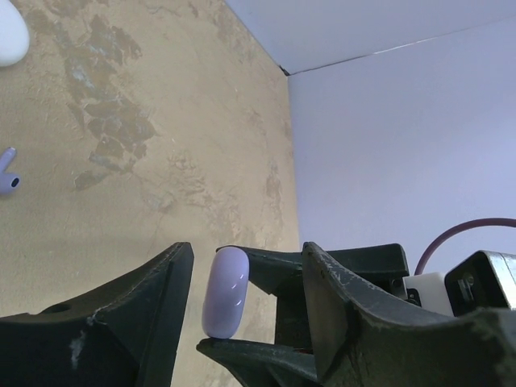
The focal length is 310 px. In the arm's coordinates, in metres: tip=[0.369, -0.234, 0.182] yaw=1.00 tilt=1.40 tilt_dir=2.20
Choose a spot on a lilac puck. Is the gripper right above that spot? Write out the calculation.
Lilac puck: pixel (224, 300)
Spot straight below the gripper: (29, 266)
Offset right in the picture: about 0.006 m
Offset up in the picture: about -0.022 m
Picture right, in the arm's axes = (cos(yaw), sin(yaw)) = (cos(1.00), sin(1.00)) = (0.540, 0.841)
Picture up, in the arm's axes = (-sin(yaw), cos(yaw)) = (-0.841, 0.540)
Move = offset right * picture right + offset up * picture up = 0.006 * (0.540, 0.841) + (-0.022) * (-0.841, 0.540) = (0.022, -0.007) m
New position = tip + move = (0.369, -0.234) + (0.022, -0.007) = (0.391, -0.241) m
Length of the move = sqrt(0.022^2 + (-0.007)^2) = 0.023 m
Lined up (within 0.02 m)? 0.023 >= 0.02, so no
